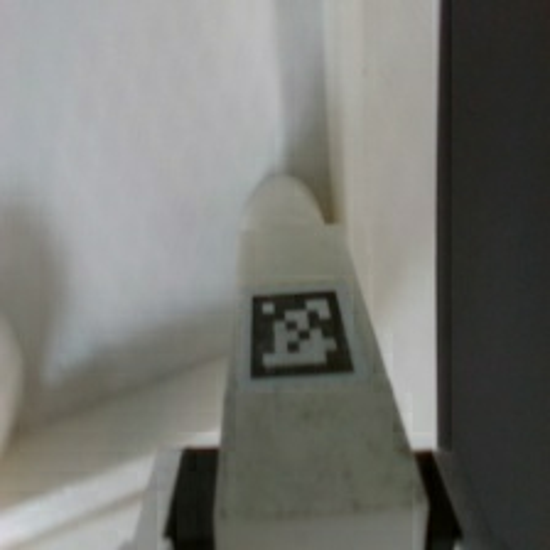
What is the depth value of the spot at 524,332?
The spot at 524,332 sits about 0.165 metres away.

How much distance separates the camera from the spot at 65,376?
Depth: 0.130 metres.

How far would I have to move to get from the spot at 65,376 to the spot at 185,354 in a straight line?
Straight line: 0.039 metres.

What distance is the spot at 185,354 from the camera at?
Roughly 0.140 metres.

The spot at 180,182 and the spot at 413,342: distance?
It comes to 0.086 metres.

I'd like the distance from the camera to the spot at 413,342.
Roughly 0.132 metres from the viewpoint.

Would you say the spot at 158,293 sits under 0.3 metres away from the camera? Reply YES or NO.
YES.

Tell me how far it is between the spot at 158,293 and the spot at 109,224.
It comes to 0.021 metres.

